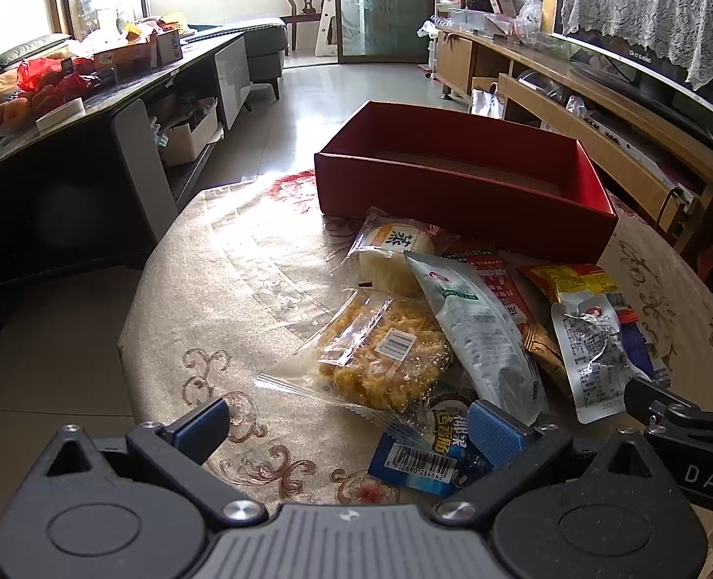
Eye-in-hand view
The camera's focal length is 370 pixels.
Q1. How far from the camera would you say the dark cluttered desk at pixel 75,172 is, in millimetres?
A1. 404 mm

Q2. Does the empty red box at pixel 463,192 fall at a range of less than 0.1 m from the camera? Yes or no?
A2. no

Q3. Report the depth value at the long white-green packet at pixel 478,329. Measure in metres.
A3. 0.198 m

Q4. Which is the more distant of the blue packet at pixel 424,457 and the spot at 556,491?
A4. the blue packet at pixel 424,457

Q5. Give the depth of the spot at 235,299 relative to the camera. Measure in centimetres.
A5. 27.8 cm

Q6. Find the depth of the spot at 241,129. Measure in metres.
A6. 1.279 m

